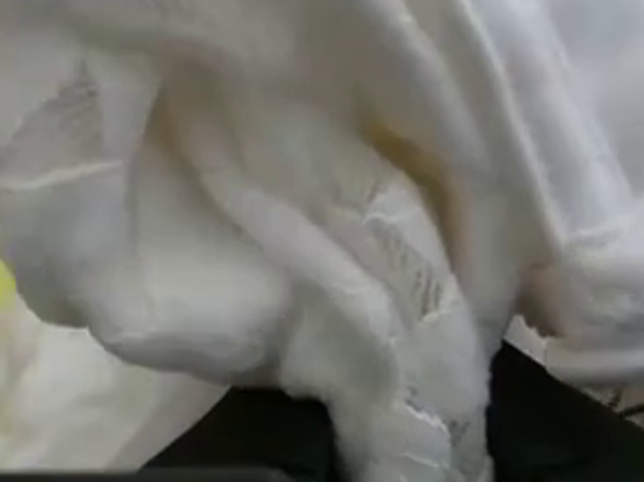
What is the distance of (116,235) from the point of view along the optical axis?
8.1 cm

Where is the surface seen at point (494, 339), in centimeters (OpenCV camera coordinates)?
(2.0, 1.1, 8.3)

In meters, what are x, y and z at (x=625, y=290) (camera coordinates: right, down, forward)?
(0.036, 0.006, 0.086)

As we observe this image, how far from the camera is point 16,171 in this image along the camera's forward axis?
8.1cm

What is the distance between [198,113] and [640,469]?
5.7cm

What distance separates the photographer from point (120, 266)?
82mm

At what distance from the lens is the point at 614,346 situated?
90mm

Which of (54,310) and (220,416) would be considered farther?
(54,310)

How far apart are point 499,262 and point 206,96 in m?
0.039

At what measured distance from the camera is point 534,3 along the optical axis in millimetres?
83

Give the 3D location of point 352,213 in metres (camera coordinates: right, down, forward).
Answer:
(0.003, -0.003, 0.078)

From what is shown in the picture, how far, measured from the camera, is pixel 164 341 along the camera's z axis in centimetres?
8.1

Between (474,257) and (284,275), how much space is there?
0.072 ft

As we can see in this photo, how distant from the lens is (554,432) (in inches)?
2.59

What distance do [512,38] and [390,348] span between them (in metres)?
0.037

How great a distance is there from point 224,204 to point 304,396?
0.023m

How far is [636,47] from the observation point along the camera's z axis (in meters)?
0.092

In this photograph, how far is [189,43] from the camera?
3.09 inches

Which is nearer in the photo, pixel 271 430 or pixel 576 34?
pixel 271 430
